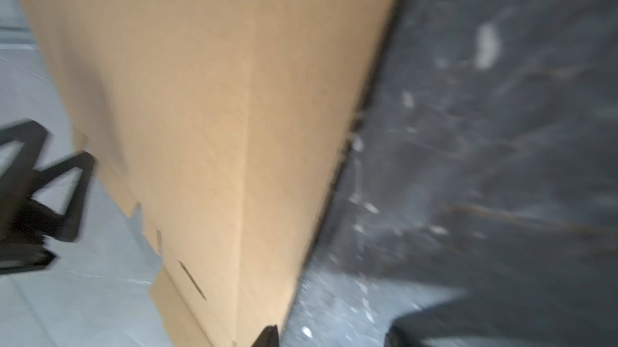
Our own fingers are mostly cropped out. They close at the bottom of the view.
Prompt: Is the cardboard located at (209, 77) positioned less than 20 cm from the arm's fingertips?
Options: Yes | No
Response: Yes

